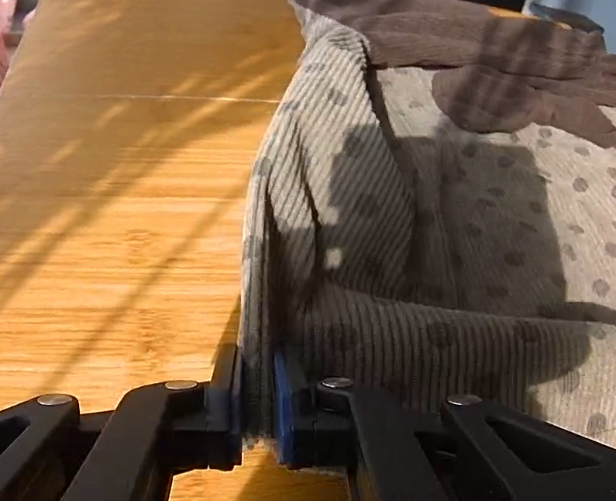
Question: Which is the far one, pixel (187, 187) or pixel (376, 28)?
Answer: Pixel (376, 28) is more distant.

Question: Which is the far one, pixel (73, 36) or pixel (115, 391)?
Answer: Pixel (73, 36) is more distant.

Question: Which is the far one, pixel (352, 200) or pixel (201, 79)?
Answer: Pixel (201, 79) is more distant.

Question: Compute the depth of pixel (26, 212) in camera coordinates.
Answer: The camera is 222 millimetres from pixel (26, 212).

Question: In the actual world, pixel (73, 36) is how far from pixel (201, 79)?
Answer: I'd say 105 millimetres.

